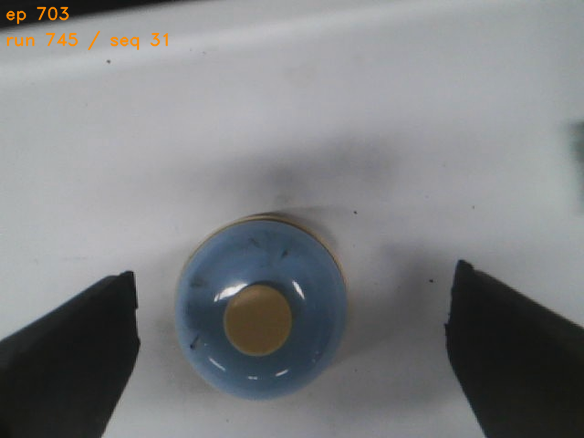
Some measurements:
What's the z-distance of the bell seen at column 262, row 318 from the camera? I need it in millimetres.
135 mm
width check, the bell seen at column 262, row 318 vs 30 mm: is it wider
Yes
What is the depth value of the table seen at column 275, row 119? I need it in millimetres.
181 mm
